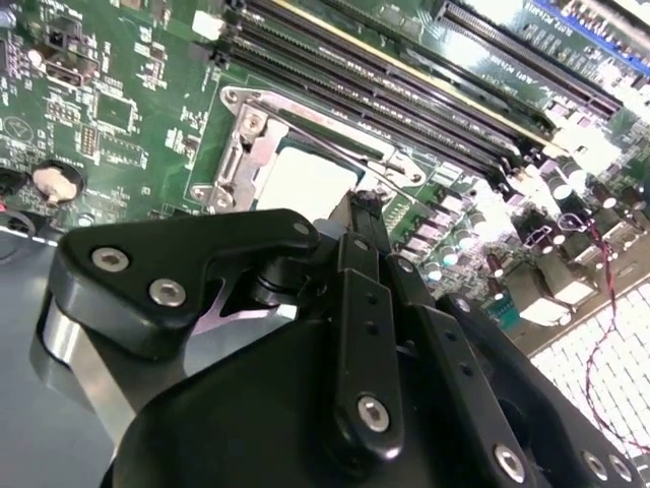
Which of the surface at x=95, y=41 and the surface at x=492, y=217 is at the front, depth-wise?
the surface at x=95, y=41
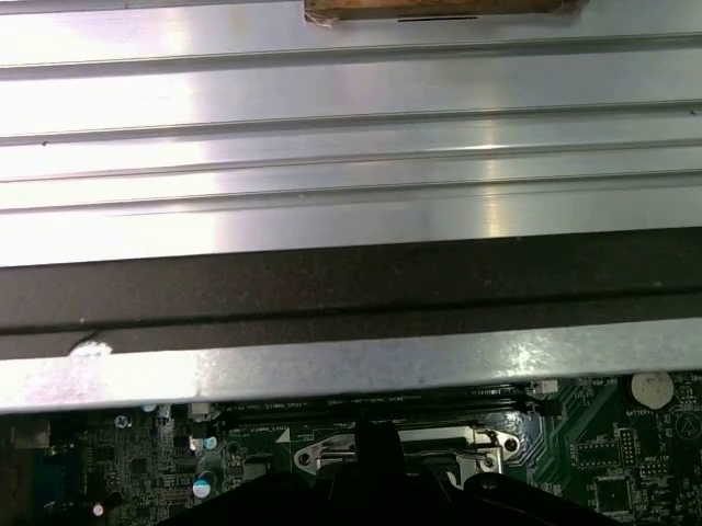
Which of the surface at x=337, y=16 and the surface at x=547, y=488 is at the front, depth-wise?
the surface at x=547, y=488
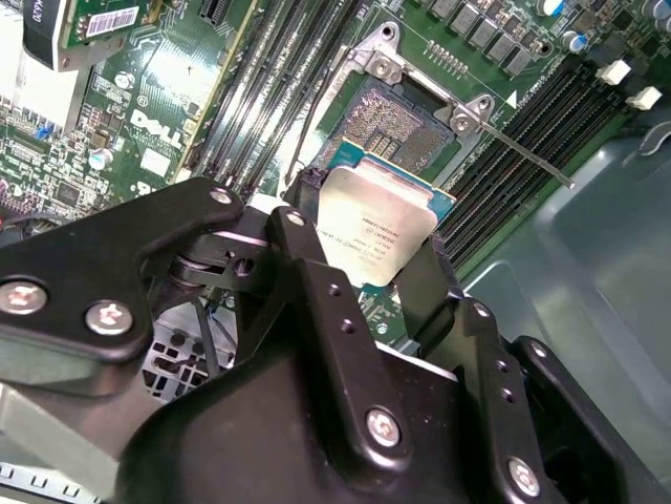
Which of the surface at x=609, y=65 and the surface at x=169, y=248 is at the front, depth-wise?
the surface at x=169, y=248
